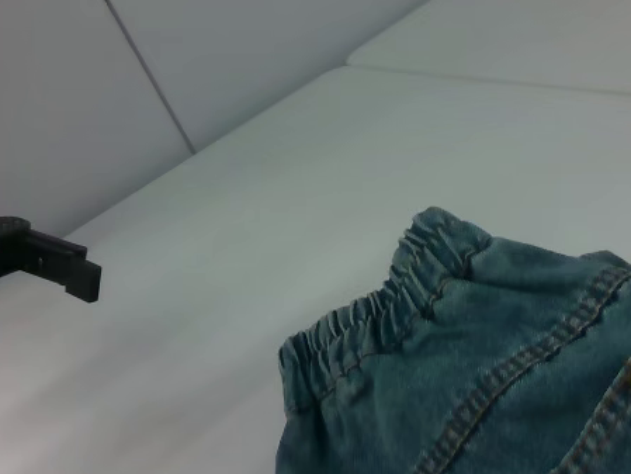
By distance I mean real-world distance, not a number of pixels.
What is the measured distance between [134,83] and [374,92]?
0.822ft

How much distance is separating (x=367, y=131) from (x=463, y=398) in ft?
1.325

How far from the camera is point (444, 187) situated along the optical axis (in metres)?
0.608

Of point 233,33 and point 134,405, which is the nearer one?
point 134,405

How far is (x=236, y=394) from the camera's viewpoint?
0.508 meters

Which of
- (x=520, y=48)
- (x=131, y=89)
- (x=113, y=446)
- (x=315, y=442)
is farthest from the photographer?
(x=131, y=89)

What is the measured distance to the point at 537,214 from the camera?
528mm

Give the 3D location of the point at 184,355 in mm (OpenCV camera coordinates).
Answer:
(-88, 79, 574)

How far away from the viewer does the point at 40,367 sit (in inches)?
25.77

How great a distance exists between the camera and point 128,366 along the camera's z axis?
59.4 centimetres

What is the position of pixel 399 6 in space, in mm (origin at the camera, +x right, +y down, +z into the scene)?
(99, -271, 1001)

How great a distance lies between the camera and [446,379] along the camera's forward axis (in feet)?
1.354

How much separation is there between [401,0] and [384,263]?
535 mm

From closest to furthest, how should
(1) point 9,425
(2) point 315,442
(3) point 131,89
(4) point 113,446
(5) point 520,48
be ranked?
(2) point 315,442 → (4) point 113,446 → (1) point 9,425 → (5) point 520,48 → (3) point 131,89

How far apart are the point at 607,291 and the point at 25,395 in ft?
1.389

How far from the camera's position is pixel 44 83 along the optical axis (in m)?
0.845

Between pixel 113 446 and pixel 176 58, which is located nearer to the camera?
pixel 113 446

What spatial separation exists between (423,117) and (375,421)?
0.374m

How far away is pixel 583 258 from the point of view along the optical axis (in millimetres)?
446

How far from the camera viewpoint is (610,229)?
18.91 inches

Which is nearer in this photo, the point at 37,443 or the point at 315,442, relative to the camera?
the point at 315,442

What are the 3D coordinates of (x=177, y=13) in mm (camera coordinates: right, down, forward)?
(-142, -231, 884)

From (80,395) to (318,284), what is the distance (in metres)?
0.181
